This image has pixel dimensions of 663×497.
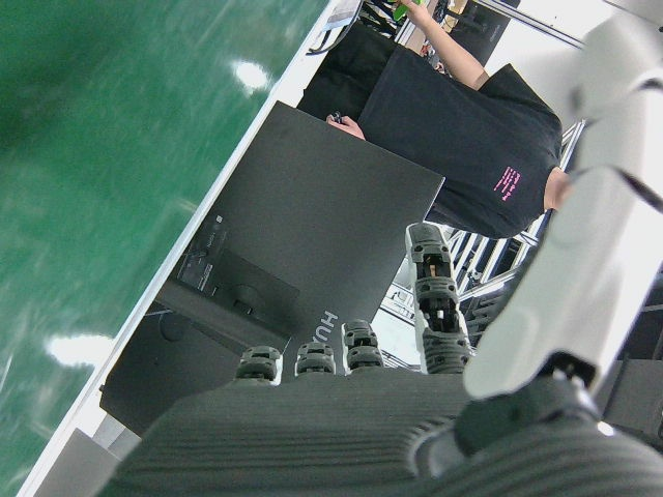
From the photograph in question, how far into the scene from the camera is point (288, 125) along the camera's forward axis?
26.55 inches

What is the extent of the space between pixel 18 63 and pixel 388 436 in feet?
0.392

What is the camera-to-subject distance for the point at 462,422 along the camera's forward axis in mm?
75

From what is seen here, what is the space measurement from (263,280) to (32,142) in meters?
0.548

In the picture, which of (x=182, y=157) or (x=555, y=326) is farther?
(x=182, y=157)

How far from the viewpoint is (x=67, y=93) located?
0.440ft

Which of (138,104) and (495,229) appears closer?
(138,104)

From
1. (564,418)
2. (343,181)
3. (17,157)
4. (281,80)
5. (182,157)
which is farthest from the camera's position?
(343,181)

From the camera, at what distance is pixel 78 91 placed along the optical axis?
0.137 m

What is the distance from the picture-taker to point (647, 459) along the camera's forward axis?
0.200 ft

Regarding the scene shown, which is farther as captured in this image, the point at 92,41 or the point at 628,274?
the point at 92,41

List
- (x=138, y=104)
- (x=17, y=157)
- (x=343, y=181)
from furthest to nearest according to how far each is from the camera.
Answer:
(x=343, y=181) > (x=138, y=104) > (x=17, y=157)

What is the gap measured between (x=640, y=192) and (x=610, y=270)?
13 mm

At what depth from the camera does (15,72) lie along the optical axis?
0.379 ft

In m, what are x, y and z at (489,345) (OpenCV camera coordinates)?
(0.025, 0.015, 0.077)

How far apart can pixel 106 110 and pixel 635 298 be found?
152 mm

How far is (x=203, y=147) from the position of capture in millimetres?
232

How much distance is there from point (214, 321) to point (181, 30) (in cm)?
47.3

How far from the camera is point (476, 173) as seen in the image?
4.146ft

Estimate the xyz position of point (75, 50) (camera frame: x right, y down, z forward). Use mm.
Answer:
(-70, -55, 129)

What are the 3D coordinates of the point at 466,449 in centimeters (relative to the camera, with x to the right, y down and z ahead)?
(2.0, 3.0, 7.3)

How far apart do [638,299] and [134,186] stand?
178 millimetres

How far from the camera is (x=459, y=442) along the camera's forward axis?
0.074m
